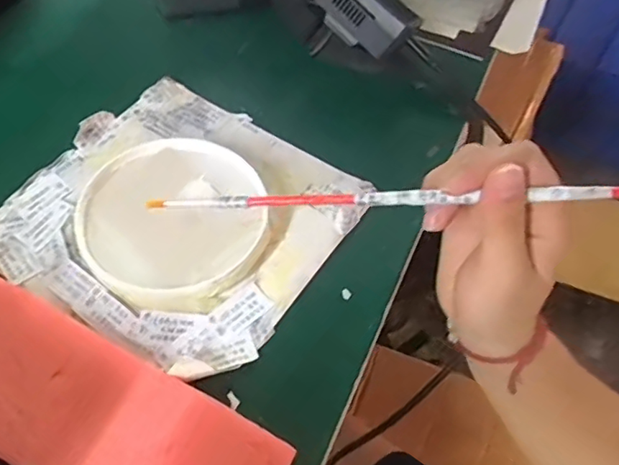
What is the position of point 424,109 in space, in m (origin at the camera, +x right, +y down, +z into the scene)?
(0.093, -0.100, 0.454)

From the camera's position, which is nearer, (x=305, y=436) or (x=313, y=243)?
(x=305, y=436)

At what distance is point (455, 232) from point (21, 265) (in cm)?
26.6

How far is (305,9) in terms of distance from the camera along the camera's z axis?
1.458ft

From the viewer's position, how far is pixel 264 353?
31.4cm

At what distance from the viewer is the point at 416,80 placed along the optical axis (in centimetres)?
44.3

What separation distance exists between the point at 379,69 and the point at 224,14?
5.98 inches

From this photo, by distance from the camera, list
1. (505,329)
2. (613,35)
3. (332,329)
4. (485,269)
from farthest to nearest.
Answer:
1. (613,35)
2. (332,329)
3. (505,329)
4. (485,269)

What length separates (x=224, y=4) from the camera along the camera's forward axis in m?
0.483

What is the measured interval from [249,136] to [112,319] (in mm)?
169

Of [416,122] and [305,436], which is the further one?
[416,122]

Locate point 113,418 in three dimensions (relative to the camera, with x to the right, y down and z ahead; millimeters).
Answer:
(-100, 96, 277)

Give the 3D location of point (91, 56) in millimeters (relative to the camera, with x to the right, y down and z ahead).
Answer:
(-202, -163, 499)

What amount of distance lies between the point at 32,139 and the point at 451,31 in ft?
1.312

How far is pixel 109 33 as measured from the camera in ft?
1.625

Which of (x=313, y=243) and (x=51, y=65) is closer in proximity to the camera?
(x=313, y=243)

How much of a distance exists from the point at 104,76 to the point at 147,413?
34.9cm

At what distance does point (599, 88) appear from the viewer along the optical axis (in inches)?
57.58

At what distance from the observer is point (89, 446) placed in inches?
10.52

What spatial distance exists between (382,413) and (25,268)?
1.680ft

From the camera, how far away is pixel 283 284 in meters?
0.341

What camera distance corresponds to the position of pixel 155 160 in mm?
374

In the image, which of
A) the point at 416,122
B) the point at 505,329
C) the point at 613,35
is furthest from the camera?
the point at 613,35
